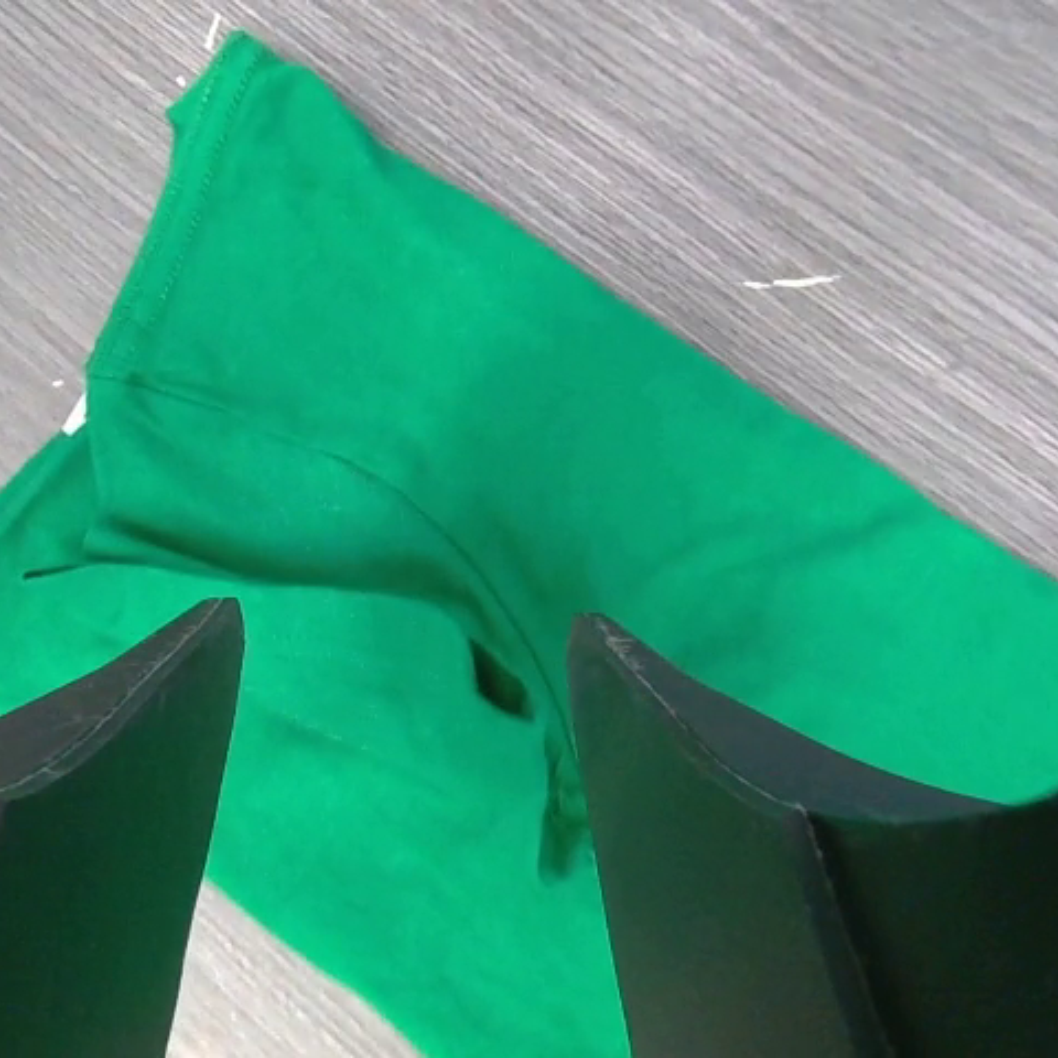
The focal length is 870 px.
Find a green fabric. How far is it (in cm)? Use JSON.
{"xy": [369, 441], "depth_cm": 24.8}
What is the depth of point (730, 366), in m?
0.233
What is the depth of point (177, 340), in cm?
25.4
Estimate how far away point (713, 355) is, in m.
0.234
